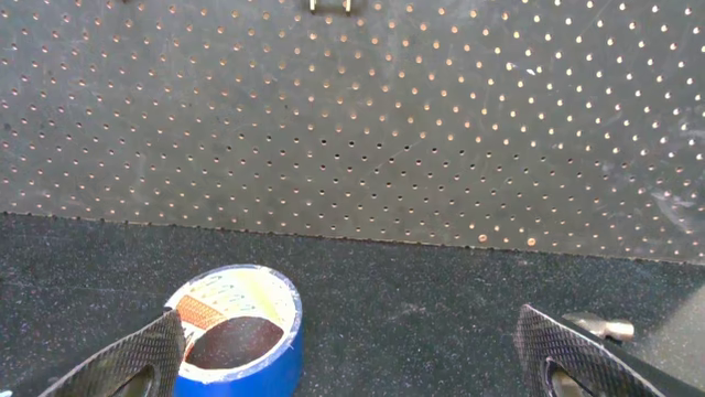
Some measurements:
How far is the tape roll located at [238, 330] from me, looking through this camera? Tell me briefly.
Around 0.274 m.

How far is the surface at [635, 148] away from the surface at [571, 115]? Tell me briefly.
Roughly 0.072 m.

i need the depth for the surface at [380, 355]
Tell me briefly.
It's roughly 0.263 m from the lens.

Tell me how far into the scene the surface at [54, 238] sits, measured from the camera. Tell me briefly.
Its depth is about 0.354 m.

Please report the distance between the lens and the surface at [635, 148]. Tell me briefly.
Roughly 0.327 m from the viewpoint.

Looking at this photo, what's the depth of the pegboard located at [364, 143]? Tell me briefly.
0.335 m.

